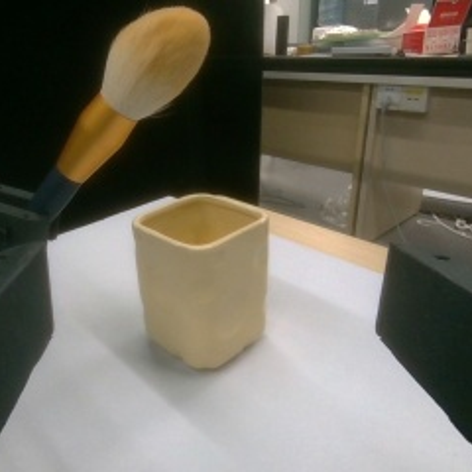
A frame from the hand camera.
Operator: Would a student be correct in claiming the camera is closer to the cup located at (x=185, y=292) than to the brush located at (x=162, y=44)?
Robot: no
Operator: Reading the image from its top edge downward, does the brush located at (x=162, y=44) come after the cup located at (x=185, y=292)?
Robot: no
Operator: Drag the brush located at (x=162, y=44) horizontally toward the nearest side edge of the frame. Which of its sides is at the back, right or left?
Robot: right
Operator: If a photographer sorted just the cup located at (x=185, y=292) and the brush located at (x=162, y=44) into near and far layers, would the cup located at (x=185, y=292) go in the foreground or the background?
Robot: the background
